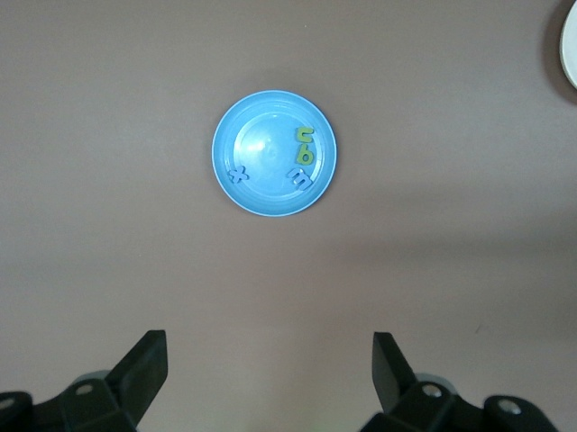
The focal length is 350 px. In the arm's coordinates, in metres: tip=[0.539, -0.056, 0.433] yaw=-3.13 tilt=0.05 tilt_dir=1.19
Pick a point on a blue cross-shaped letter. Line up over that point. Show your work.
Blue cross-shaped letter: pixel (237, 173)
Where the gripper would land: (290, 222)
Gap right in the image ≈ -0.085 m
Gap up in the image ≈ 0.086 m
Image right, in the arm's axes = (cos(yaw), sin(yaw)) = (cos(-3.13), sin(-3.13)) = (-1.000, -0.012)
Image up, in the arm's axes = (-sin(yaw), cos(yaw)) = (0.012, -1.000)
Move = gap right × image right + gap up × image up = -0.085 × (-1.000, -0.012) + 0.086 × (0.012, -1.000) = (0.086, -0.085) m
Goal = tip + move = (0.539, -0.056) + (0.086, -0.085) = (0.625, -0.141) m
Length of the move = √(0.086² + (-0.085)²) = 0.121 m
Lined up already (within 0.02 m)? 0.121 ≥ 0.02, so no
